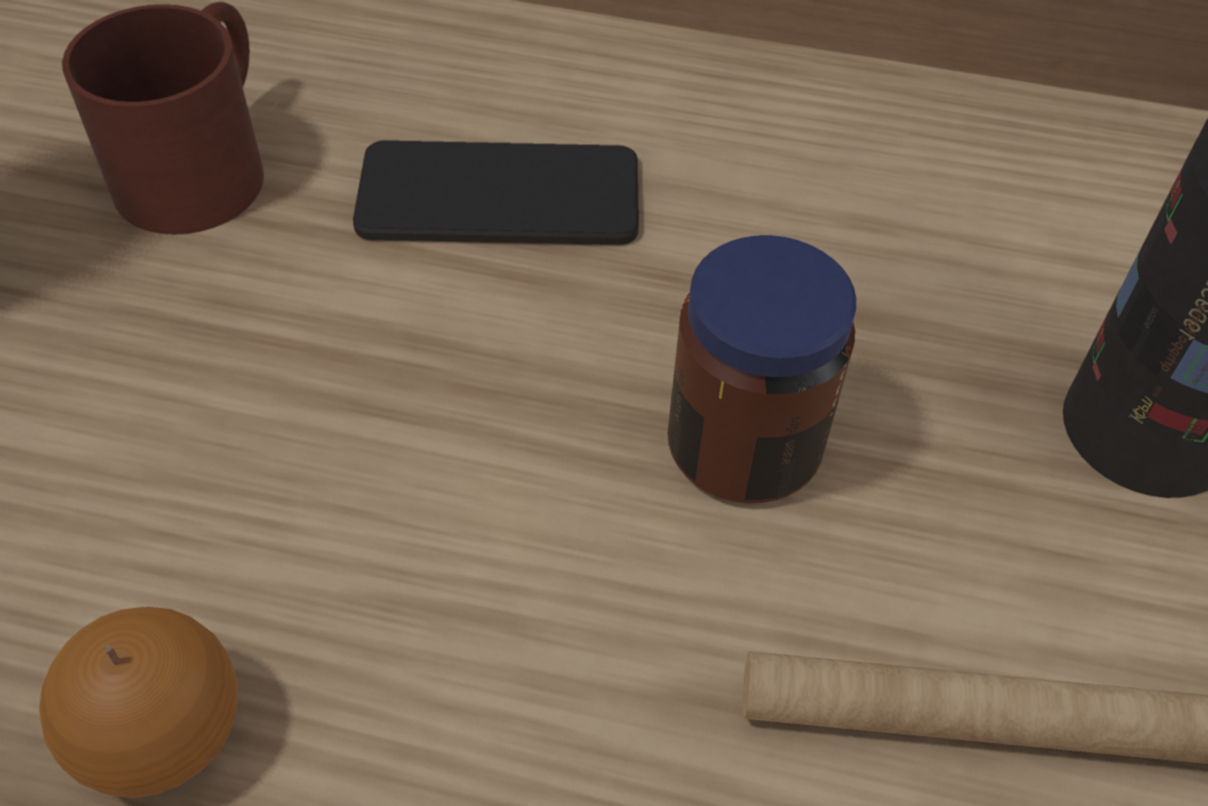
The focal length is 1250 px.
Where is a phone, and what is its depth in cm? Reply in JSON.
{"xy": [497, 193], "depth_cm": 64.2}
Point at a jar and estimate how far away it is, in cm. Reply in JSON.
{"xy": [760, 367], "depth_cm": 46.5}
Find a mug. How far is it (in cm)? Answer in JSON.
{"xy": [179, 137], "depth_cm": 58.5}
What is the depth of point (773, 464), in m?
0.510
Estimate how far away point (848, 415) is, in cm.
56.9
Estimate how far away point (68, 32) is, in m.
0.727
